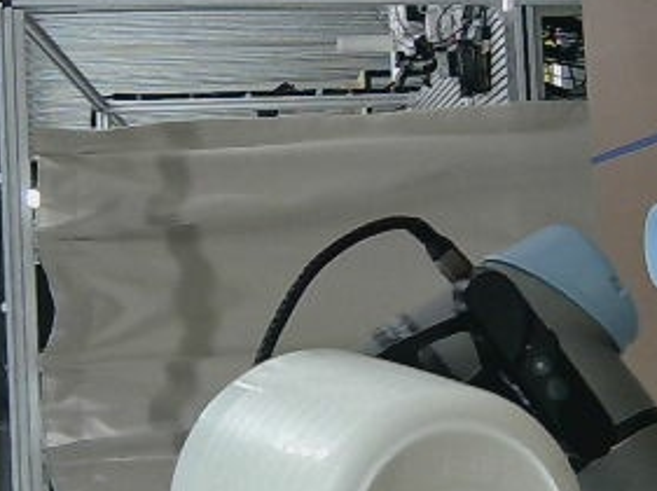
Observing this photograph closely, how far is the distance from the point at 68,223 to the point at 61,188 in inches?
2.53

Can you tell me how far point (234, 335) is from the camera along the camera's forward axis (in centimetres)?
198.8

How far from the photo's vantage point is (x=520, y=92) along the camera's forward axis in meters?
2.05

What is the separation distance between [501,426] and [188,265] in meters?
1.71

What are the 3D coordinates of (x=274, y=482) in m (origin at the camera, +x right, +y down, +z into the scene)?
(-0.016, 0.071, 0.326)

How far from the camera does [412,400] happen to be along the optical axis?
30.6 cm

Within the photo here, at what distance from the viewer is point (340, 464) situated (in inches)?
11.84

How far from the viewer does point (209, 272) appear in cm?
198.6

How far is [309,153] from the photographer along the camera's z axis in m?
1.99

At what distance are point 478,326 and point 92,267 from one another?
1.63m

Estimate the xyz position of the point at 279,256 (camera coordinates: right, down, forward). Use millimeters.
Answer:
(-89, 19, 1987)

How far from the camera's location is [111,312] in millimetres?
1987

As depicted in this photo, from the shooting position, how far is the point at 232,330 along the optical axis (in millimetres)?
1988

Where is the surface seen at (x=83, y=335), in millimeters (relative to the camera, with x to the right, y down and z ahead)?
(-442, 163, 1986)

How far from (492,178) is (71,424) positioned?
0.89 meters

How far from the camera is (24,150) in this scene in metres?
1.99
